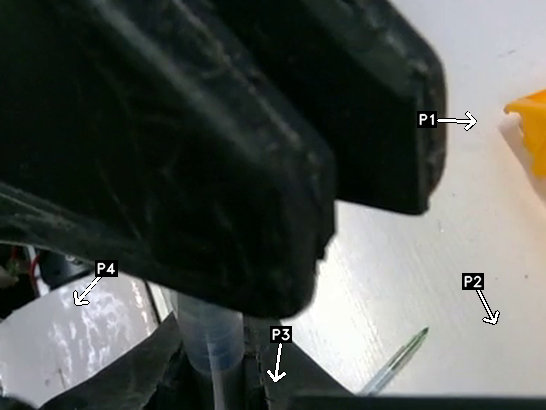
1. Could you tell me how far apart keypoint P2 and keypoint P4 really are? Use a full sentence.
A string stretched from keypoint P2 to keypoint P4 would measure 346 millimetres.
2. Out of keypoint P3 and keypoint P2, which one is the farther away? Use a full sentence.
Of keypoint P3 and keypoint P2, the one with the larger depth is keypoint P2.
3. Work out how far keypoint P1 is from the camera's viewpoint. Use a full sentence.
Keypoint P1 appears at a camera distance of 505 millimetres.
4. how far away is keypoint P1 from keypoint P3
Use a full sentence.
The distance from keypoint P3 to keypoint P1 is 469 millimetres.
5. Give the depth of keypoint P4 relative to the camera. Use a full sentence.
From the lens, keypoint P4 is about 475 millimetres away.
